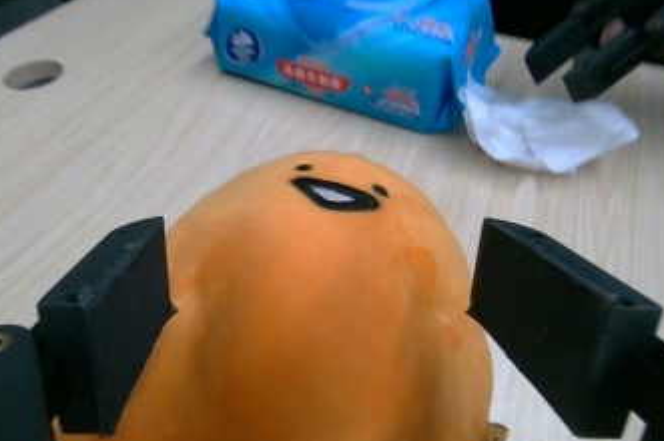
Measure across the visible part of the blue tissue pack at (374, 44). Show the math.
Actual span ≈ 21.7 cm
Edges: (213, 12), (488, 67)
Span in the image = sqrt((488 - 213)^2 + (67 - 12)^2) = 280 px
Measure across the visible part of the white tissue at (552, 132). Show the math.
Actual span ≈ 9.8 cm
Edges: (463, 117), (622, 145)
Span in the image = sqrt((622 - 463)^2 + (145 - 117)^2) = 161 px
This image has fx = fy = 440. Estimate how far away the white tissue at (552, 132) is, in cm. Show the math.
Depth = focal length * actual span / span in the image = 440 * 9.8 / 161 = 26.8 cm
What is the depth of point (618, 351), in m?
0.067
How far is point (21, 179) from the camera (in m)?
0.290
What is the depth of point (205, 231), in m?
0.113
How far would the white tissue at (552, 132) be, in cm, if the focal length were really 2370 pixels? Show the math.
Depth = focal length * actual span / span in the image = 2370 * 9.8 / 161 = 144.3 cm
